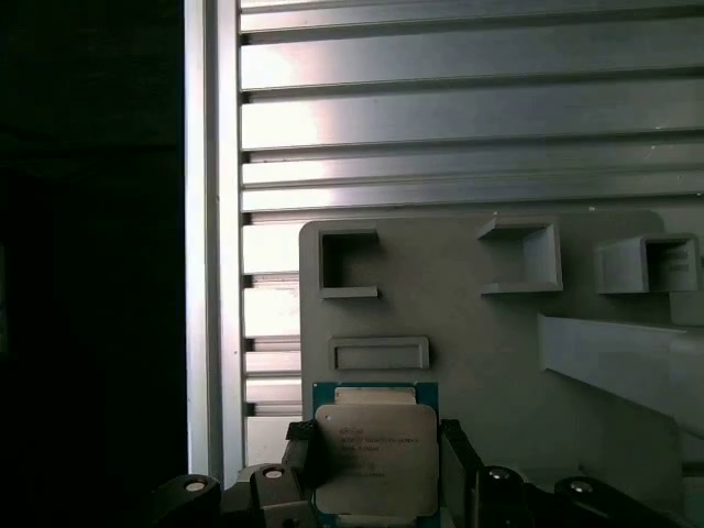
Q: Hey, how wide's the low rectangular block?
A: 19 millimeters
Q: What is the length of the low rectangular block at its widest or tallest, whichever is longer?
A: 56 millimeters
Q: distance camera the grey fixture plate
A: 258 millimeters
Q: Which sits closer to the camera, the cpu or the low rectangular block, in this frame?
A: The cpu
